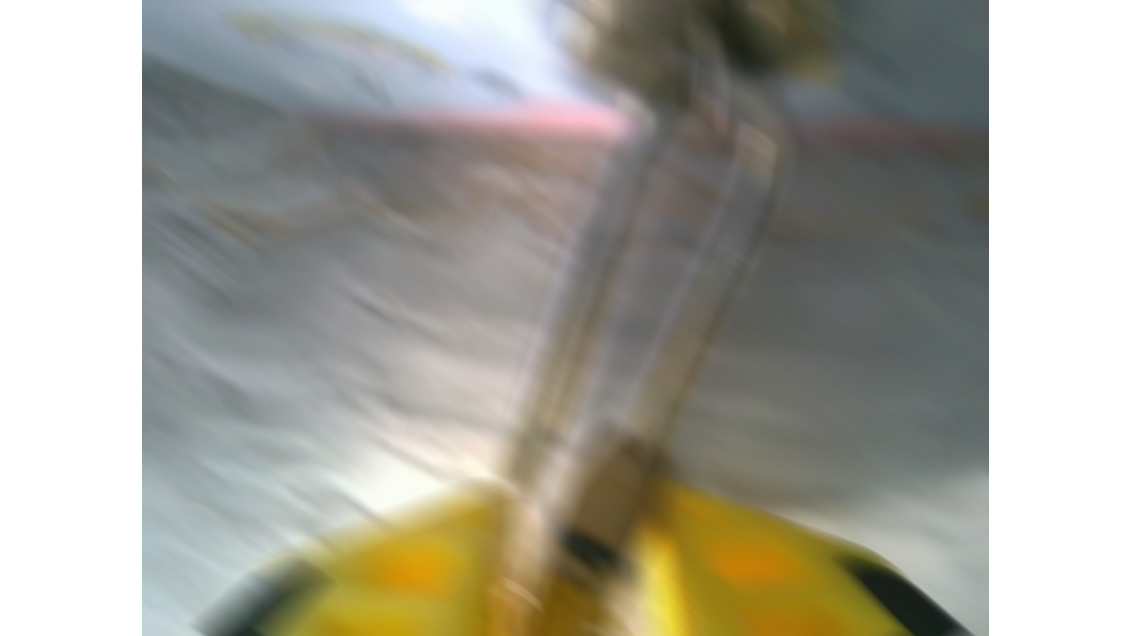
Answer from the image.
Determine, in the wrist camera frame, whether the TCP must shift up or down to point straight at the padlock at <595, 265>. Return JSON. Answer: {"result": "up"}
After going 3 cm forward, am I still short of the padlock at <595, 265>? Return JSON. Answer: {"result": false}
